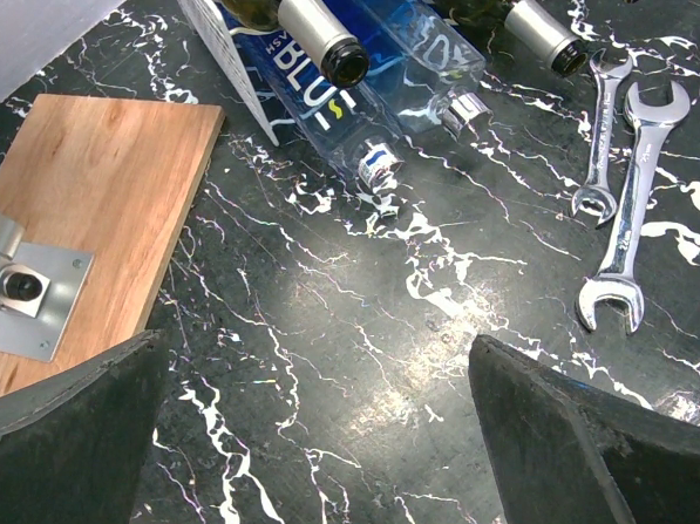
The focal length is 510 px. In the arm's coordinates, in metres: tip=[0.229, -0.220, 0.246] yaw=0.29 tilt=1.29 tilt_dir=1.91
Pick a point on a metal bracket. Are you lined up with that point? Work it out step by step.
Metal bracket: pixel (0, 331)
Going straight down, the gripper lands at: (379, 437)
Offset right in the picture ≈ -0.320 m
Offset up in the picture ≈ 0.093 m
Picture right, in the arm's axes = (cos(yaw), sin(yaw)) = (cos(0.29), sin(0.29)) = (0.958, 0.286)
Picture up, in the arm's axes = (-sin(yaw), cos(yaw)) = (-0.286, 0.958)
Move = offset right × picture right + offset up × picture up = -0.320 × (0.958, 0.286) + 0.093 × (-0.286, 0.958) = (-0.333, -0.002) m
Target = tip + move = (0.229, -0.220) + (-0.333, -0.002) = (-0.104, -0.222) m
Length of the move = √((-0.333)² + (-0.002)²) = 0.333 m
Lined up (within 0.02 m)? 0.333 ≥ 0.02, so no
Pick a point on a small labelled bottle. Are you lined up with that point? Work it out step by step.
Small labelled bottle: pixel (321, 43)
Going straight down, the gripper lands at: (379, 437)
Offset right in the picture ≈ -0.012 m
Offset up in the picture ≈ 0.206 m
Picture right, in the arm's axes = (cos(yaw), sin(yaw)) = (cos(0.29), sin(0.29)) = (0.958, 0.286)
Picture up, in the arm's axes = (-sin(yaw), cos(yaw)) = (-0.286, 0.958)
Move = offset right × picture right + offset up × picture up = -0.012 × (0.958, 0.286) + 0.206 × (-0.286, 0.958) = (-0.070, 0.194) m
Target = tip + move = (0.229, -0.220) + (-0.070, 0.194) = (0.159, -0.026) m
Length of the move = √((-0.070)² + 0.194²) = 0.206 m
Lined up (within 0.02 m)? 0.206 ≥ 0.02, so no
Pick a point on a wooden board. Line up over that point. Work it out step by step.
Wooden board: pixel (101, 172)
Going straight down, the gripper lands at: (379, 437)
Offset right in the picture ≈ -0.252 m
Offset up in the picture ≈ 0.246 m
Picture right, in the arm's axes = (cos(yaw), sin(yaw)) = (cos(0.29), sin(0.29)) = (0.958, 0.286)
Picture up, in the arm's axes = (-sin(yaw), cos(yaw)) = (-0.286, 0.958)
Move = offset right × picture right + offset up × picture up = -0.252 × (0.958, 0.286) + 0.246 × (-0.286, 0.958) = (-0.312, 0.164) m
Target = tip + move = (0.229, -0.220) + (-0.312, 0.164) = (-0.083, -0.056) m
Length of the move = √((-0.312)² + 0.164²) = 0.352 m
Already lined up (within 0.02 m)? 0.352 ≥ 0.02, so no
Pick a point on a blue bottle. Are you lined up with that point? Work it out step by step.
Blue bottle: pixel (350, 129)
Going straight down, the gripper lands at: (379, 437)
Offset right in the picture ≈ -0.006 m
Offset up in the picture ≈ 0.213 m
Picture right, in the arm's axes = (cos(yaw), sin(yaw)) = (cos(0.29), sin(0.29)) = (0.958, 0.286)
Picture up, in the arm's axes = (-sin(yaw), cos(yaw)) = (-0.286, 0.958)
Move = offset right × picture right + offset up × picture up = -0.006 × (0.958, 0.286) + 0.213 × (-0.286, 0.958) = (-0.067, 0.202) m
Target = tip + move = (0.229, -0.220) + (-0.067, 0.202) = (0.162, -0.018) m
Length of the move = √((-0.067)² + 0.202²) = 0.213 m
Lined up (within 0.02 m)? 0.213 ≥ 0.02, so no
